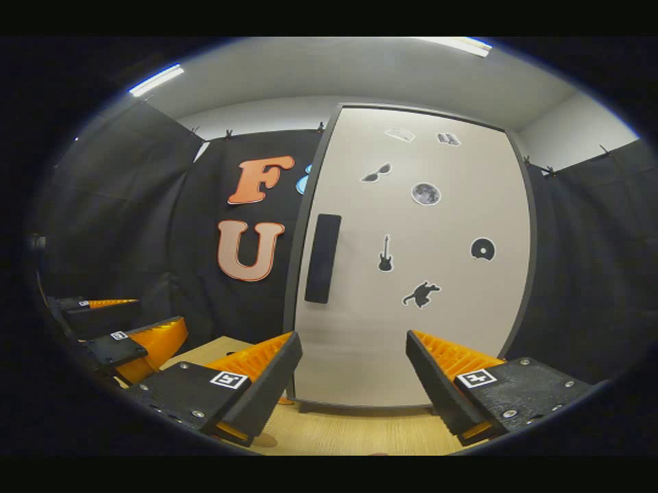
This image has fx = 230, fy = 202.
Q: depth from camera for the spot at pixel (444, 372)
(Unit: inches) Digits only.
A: 3
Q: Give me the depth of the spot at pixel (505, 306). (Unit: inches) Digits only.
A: 10
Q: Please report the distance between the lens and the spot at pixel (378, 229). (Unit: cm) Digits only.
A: 31
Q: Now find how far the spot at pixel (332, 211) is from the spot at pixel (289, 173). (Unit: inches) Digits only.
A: 26
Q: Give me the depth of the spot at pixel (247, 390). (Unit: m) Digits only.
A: 0.07
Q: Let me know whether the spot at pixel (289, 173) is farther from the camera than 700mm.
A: yes
